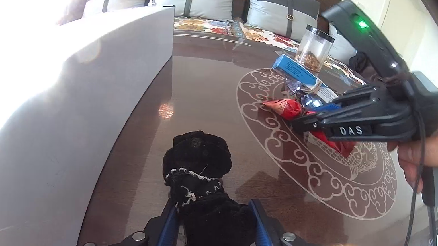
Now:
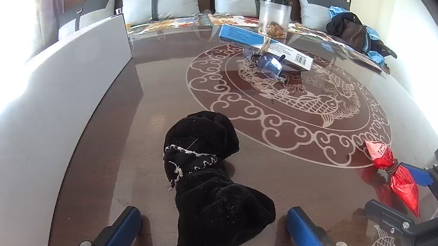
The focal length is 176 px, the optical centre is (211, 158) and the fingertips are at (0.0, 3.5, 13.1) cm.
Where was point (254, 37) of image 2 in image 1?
[307, 75]
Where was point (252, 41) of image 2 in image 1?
[305, 80]
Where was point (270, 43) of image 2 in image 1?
[321, 86]
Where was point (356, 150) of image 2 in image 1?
[370, 204]
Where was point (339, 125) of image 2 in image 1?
[361, 179]
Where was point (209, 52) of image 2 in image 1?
[254, 73]
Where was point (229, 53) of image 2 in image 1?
[274, 81]
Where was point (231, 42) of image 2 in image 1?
[282, 72]
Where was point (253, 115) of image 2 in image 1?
[301, 160]
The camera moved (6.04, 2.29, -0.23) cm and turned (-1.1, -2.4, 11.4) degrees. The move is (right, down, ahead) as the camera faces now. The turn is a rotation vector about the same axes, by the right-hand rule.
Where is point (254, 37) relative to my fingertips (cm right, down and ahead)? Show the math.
Same point in image 1: (307, 75)
Lens distortion: too large to triangulate
Estimated depth ~ 19.1 cm
Right of the camera ~ 5.7 cm
Down from the camera ~ -16.3 cm
From the fingertips = (right, down, depth) - fingertips = (5.7, -16.3, 19.1) - (0.0, 3.5, 13.1) = (5.7, -19.8, 6.0) cm
If I closed now, would that point be between the fingertips? no
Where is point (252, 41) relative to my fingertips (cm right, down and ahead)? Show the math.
Same point in image 1: (305, 80)
Lens distortion: too large to triangulate
Estimated depth ~ 19.3 cm
Right of the camera ~ 5.5 cm
Down from the camera ~ -15.7 cm
From the fingertips = (right, down, depth) - fingertips = (5.5, -15.7, 19.3) - (0.0, 3.5, 13.1) = (5.5, -19.2, 6.2) cm
If I closed now, would that point be between the fingertips? no
